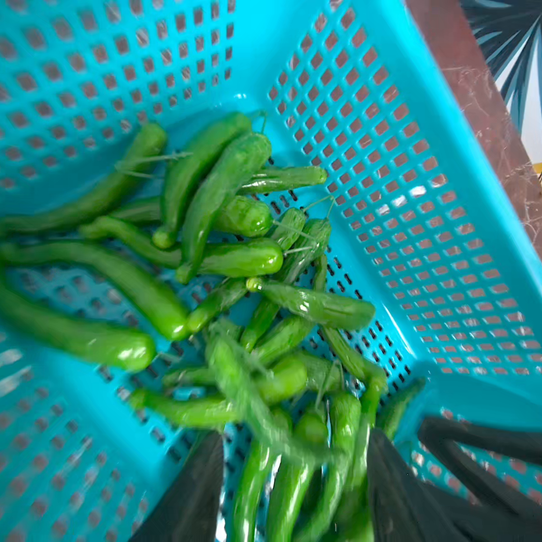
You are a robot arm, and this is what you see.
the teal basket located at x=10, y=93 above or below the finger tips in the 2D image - above
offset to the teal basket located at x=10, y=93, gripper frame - left by 11.5 cm, up by 9.2 cm and forward by 7.7 cm
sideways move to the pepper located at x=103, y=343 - left by 9.8 cm
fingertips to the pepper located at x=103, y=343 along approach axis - 6.2 cm
